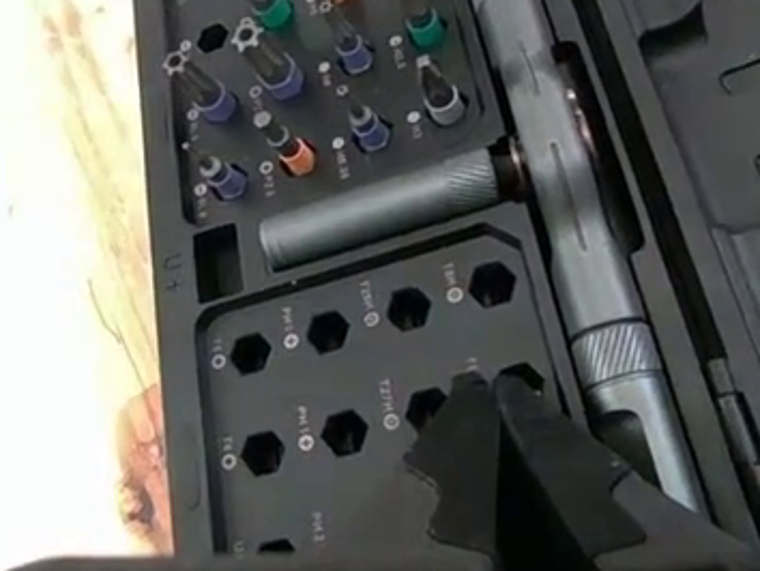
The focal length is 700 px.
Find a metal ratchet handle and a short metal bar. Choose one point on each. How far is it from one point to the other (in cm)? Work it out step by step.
Metal ratchet handle: pixel (576, 194), depth ≈ 11.0 cm
Short metal bar: pixel (381, 207), depth ≈ 11.6 cm
Gap in the image plane ≈ 3.1 cm
Depth gap = 11.6 - 11.0 = 0.6 cm
Straight-line distance = √(gap in the image plane² + depth gap²) = √(3.1² + 0.6²) = 3.2 cm
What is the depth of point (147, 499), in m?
0.13
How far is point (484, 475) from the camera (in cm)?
7.3
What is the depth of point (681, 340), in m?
0.10
